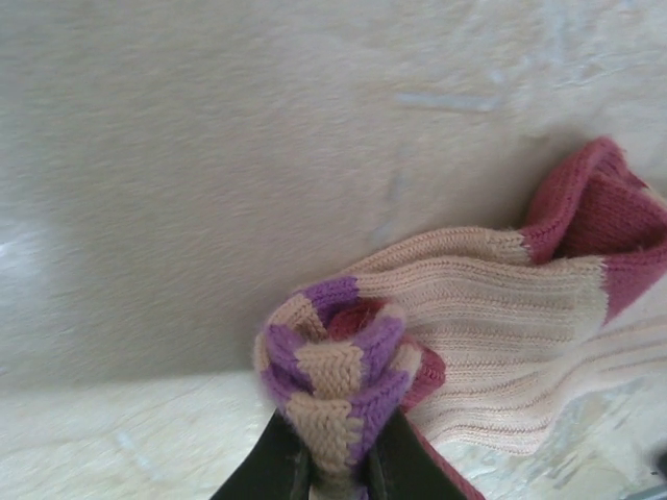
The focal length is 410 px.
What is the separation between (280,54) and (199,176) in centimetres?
2.6

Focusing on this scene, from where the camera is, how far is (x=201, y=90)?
0.224 ft

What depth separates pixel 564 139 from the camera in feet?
0.331

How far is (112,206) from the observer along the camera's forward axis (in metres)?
0.072

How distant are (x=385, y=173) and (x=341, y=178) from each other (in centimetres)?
1.0

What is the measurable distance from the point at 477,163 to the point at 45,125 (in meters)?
0.085

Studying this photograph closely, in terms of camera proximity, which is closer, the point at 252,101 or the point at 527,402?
the point at 252,101

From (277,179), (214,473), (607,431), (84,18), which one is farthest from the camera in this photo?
(607,431)

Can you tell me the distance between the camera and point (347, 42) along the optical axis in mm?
73

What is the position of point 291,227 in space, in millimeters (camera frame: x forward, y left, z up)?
(86, 8, 4)

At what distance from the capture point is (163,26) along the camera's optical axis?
6.2cm

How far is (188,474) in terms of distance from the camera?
10.9 centimetres

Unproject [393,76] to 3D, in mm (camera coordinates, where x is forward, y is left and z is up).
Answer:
(79, -12, 33)

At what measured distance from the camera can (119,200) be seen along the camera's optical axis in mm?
72

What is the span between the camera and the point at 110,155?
68 millimetres

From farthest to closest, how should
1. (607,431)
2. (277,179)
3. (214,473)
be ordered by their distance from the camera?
(607,431)
(214,473)
(277,179)

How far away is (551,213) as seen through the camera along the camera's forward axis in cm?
9.3

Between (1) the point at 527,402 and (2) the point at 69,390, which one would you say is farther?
(1) the point at 527,402

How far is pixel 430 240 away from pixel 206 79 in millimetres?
59

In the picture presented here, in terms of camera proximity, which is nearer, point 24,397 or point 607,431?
point 24,397

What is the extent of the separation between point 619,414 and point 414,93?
19.7cm

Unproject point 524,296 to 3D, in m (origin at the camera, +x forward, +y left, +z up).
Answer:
(0.094, -0.046, -0.011)
